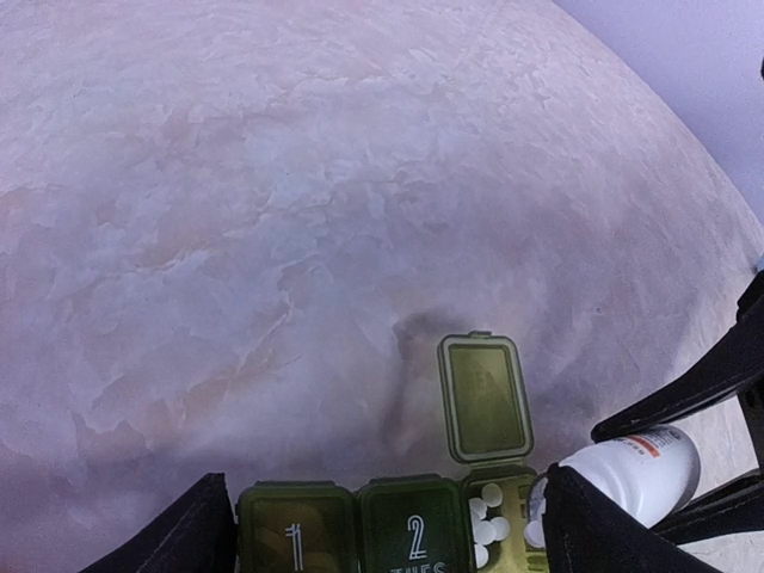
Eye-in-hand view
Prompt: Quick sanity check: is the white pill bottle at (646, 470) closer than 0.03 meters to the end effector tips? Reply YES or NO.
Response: NO

